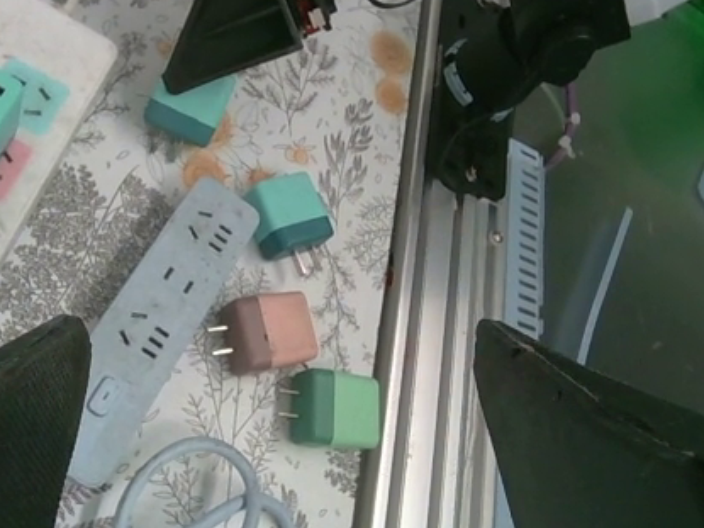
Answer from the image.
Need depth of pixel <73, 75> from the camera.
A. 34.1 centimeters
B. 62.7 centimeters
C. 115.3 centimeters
A
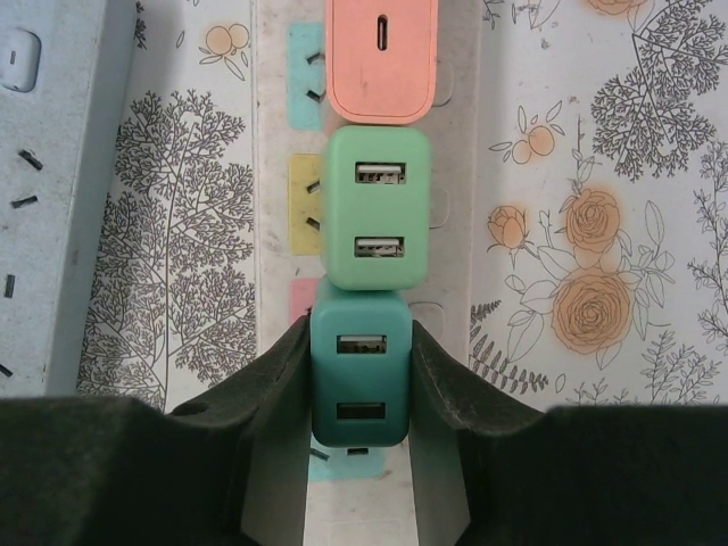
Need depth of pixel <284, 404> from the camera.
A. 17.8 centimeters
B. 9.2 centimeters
B
